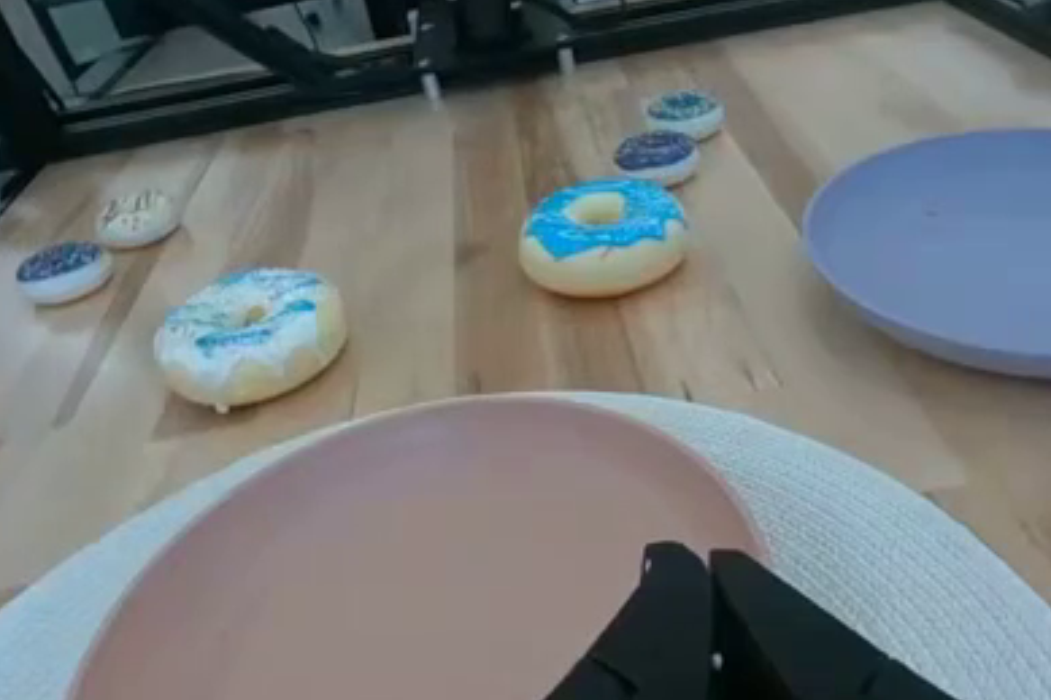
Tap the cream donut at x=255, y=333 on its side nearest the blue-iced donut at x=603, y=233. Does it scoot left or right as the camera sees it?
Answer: left
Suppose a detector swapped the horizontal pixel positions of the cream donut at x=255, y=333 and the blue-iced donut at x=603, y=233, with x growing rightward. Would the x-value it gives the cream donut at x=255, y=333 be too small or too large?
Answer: too large
